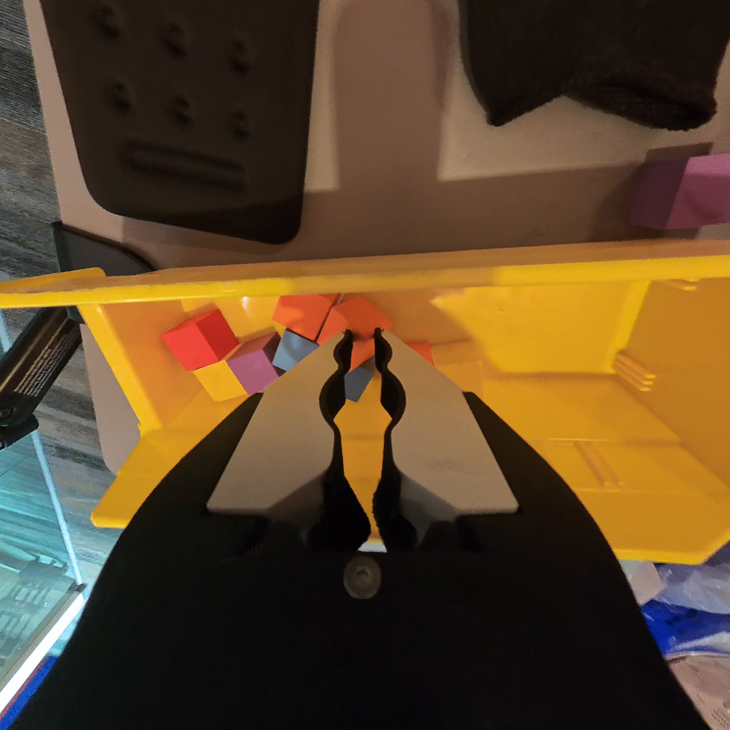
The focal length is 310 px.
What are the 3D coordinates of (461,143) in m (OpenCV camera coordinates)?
(0.044, -0.101, 0.140)

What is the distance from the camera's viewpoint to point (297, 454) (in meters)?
0.075

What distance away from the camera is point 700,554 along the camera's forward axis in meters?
0.104

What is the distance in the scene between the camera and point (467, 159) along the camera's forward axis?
14.2 cm

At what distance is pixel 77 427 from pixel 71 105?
240.7 cm

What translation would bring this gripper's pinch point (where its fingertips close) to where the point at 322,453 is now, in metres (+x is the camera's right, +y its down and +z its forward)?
(-0.010, 0.037, -0.077)

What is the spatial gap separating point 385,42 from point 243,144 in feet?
0.236

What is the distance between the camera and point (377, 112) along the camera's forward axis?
0.453 feet

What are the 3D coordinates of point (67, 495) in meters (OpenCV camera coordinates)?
(-2.161, 0.951, 2.224)

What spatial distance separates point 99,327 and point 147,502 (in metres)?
0.119

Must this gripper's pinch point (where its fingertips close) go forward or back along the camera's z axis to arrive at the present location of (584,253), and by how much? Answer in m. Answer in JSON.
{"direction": "back", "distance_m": 0.060}

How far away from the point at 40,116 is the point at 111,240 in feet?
5.139

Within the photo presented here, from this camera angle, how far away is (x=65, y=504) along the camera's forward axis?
89.96 inches

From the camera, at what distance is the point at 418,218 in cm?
15.7

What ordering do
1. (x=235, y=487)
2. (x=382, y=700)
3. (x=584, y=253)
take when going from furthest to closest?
1. (x=584, y=253)
2. (x=235, y=487)
3. (x=382, y=700)

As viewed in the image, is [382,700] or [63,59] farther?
[63,59]

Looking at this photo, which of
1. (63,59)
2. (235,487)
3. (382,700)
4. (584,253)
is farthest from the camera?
(63,59)

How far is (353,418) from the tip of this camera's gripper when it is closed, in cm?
5.0

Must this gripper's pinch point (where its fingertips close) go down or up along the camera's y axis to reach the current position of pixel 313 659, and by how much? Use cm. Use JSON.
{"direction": "down", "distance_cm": 5.5}

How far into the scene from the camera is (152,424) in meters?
0.177

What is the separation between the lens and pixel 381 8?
0.400 ft

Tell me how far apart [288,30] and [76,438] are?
257.6 cm

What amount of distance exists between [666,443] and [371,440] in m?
0.134

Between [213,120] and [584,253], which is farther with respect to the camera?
[213,120]

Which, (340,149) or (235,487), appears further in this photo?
(340,149)

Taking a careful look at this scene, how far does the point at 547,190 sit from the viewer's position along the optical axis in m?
0.144

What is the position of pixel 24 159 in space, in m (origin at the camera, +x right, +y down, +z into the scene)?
(-1.282, -0.773, 1.155)
